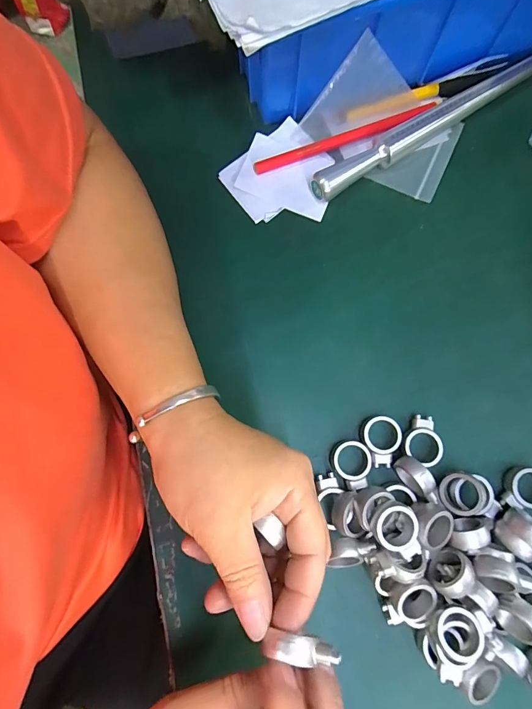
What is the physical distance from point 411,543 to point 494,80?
0.349 m

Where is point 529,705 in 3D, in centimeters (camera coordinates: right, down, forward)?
(16.0, 21.4, 22.5)

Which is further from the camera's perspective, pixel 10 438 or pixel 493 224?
pixel 493 224

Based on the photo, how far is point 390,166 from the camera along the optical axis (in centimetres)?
29.4

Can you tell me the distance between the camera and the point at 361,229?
0.286 m

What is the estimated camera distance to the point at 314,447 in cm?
25.7

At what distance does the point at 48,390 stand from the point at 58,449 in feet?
0.105

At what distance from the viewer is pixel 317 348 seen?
26.9 cm

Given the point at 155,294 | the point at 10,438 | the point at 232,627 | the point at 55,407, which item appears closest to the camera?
the point at 10,438

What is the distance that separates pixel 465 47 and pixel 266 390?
11.98 inches

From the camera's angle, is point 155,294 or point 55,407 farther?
point 155,294

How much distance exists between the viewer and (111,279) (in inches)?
8.09

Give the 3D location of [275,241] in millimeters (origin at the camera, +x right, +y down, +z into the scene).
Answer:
(7, -88, 285)

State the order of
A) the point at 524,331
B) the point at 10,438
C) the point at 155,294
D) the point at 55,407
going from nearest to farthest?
1. the point at 10,438
2. the point at 55,407
3. the point at 155,294
4. the point at 524,331

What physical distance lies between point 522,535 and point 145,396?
23.7 centimetres

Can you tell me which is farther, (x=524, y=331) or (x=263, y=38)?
(x=524, y=331)

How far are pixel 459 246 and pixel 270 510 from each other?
0.244 metres

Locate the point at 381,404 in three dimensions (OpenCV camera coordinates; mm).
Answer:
(82, 36, 261)

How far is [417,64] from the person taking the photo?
28.7 cm

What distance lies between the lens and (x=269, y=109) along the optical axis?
298 millimetres

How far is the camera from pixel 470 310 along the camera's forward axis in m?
0.278

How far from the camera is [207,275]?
0.926 ft

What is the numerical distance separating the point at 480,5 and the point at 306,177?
0.517 feet
